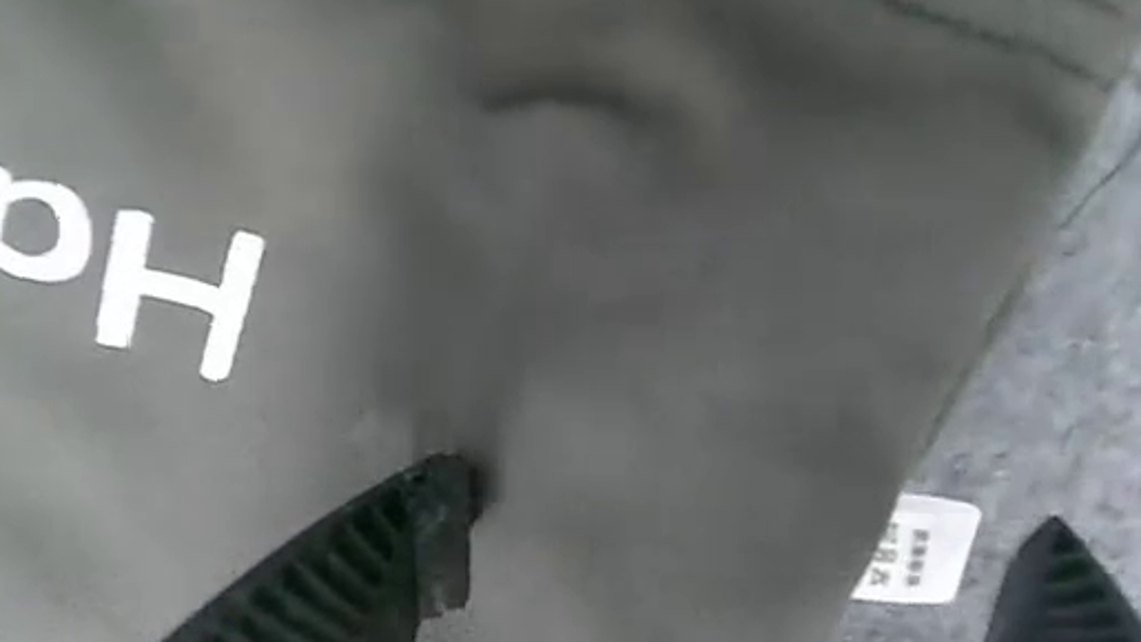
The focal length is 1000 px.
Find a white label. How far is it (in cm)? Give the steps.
Position in the image: (911, 550)
Edge pixels: (880, 540), (964, 568)
Size in the image = sqrt((964 - 880)^2 + (568 - 540)^2) = 89 px
Real size ≈ 1.3 cm
Depth = focal length * real size / size in the image = 1000 * 1.3 / 89 = 14.6 cm
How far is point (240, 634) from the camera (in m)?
0.096
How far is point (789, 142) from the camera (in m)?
0.129
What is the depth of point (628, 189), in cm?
13.1
